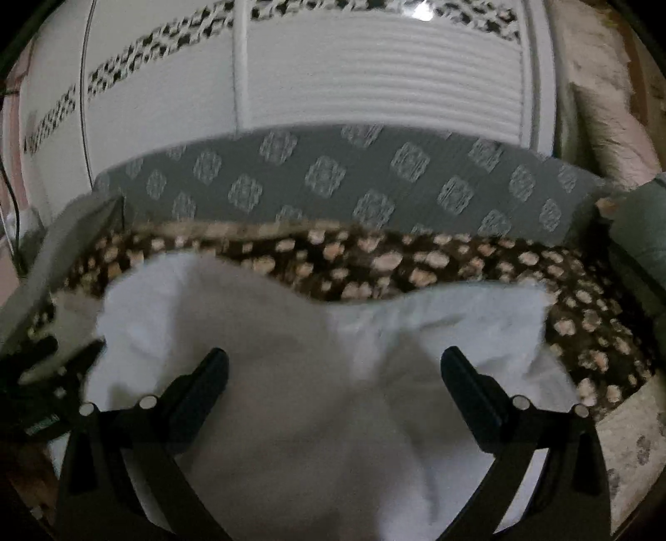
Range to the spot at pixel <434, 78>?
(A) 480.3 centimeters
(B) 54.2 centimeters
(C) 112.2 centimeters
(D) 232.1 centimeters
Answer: (B) 54.2 centimeters
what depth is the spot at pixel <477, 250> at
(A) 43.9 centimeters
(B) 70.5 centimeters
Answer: (A) 43.9 centimeters
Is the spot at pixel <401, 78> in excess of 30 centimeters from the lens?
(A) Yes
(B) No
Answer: (A) Yes
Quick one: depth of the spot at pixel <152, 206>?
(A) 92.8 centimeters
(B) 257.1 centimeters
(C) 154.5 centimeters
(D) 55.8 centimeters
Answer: (D) 55.8 centimeters
